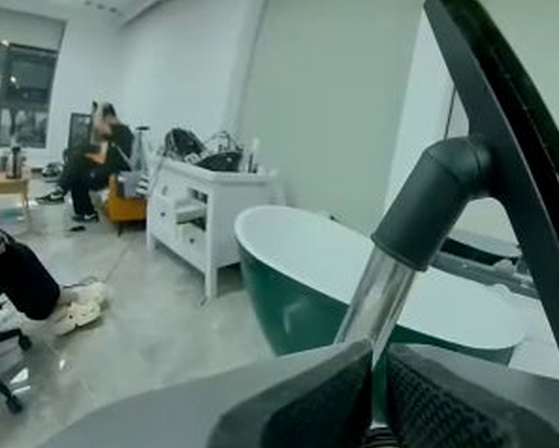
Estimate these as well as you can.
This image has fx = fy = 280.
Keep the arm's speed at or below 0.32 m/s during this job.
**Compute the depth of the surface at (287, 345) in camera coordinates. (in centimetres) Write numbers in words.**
one hundred seven centimetres

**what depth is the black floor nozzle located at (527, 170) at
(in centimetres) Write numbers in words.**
nine centimetres

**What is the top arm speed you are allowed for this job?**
The top allowed arm speed is 0.32 m/s.

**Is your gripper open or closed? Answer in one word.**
Closed

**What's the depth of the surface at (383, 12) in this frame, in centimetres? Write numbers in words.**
one hundred forty-seven centimetres

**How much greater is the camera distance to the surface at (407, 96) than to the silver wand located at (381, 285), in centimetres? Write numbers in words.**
one hundred fifteen centimetres

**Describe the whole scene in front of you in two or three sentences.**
The view shows a bright room with a shiny grey tiled floor, a freestanding bathtub that is green outside and white inside, and a white piece of furniture with drawers and dark items on top. Someone in dark clothes sits on an orange seat in the background, and another person's leg and pale shoes show at the left edge. In the foreground, dark textured gripper fingers are at a metal tube that leads up to a black angled head.

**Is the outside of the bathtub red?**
No, it is green.

